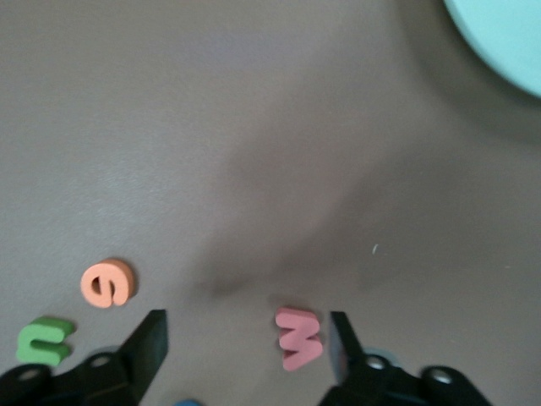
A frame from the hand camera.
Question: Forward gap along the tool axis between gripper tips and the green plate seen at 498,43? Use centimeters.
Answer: 1.8cm

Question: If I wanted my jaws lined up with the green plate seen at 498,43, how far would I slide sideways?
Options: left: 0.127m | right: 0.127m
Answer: right: 0.127m

